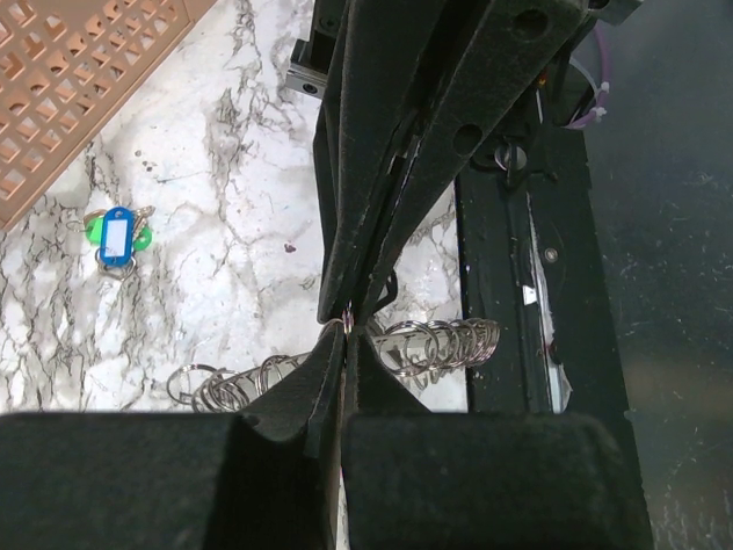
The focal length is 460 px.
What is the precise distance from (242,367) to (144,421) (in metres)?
0.309

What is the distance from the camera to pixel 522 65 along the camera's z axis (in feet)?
0.348

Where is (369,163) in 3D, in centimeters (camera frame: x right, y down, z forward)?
(0.1, -3.1, 12.8)

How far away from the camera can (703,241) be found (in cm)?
40.7

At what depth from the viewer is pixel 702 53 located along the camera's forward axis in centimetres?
49.3

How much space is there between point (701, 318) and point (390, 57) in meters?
0.399

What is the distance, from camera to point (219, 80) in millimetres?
417

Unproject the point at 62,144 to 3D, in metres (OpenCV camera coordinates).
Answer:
(-0.241, -0.103, 0.358)

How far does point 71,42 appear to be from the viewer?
327 millimetres

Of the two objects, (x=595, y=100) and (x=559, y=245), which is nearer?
(x=559, y=245)

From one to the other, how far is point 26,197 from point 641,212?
0.518 meters

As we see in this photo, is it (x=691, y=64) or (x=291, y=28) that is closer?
(x=291, y=28)

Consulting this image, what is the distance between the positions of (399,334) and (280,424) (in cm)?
11.2

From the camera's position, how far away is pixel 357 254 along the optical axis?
0.480ft

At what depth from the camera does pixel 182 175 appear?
1.241 ft

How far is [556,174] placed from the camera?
1.347 ft

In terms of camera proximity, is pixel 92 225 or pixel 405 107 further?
pixel 92 225

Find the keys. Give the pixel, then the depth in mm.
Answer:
(116, 238), 345 mm
